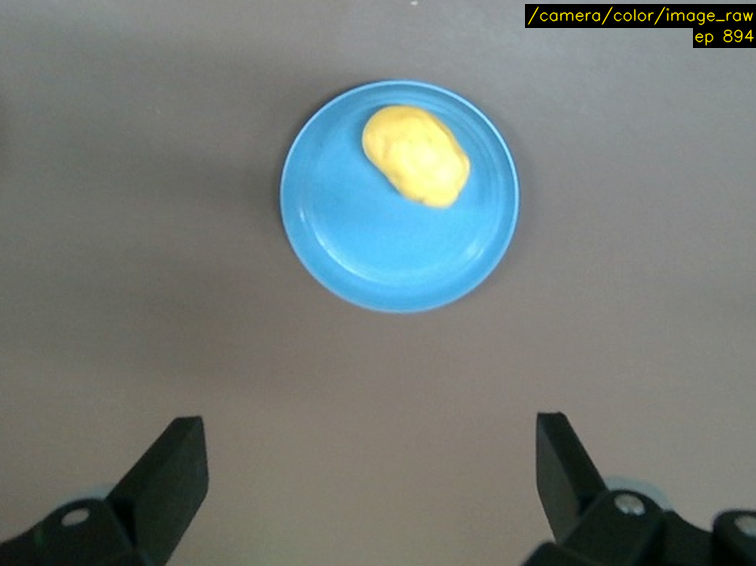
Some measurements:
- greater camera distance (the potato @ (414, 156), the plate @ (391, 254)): plate
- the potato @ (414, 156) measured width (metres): 0.06
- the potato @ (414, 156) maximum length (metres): 0.09
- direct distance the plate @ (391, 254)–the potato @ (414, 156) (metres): 0.11
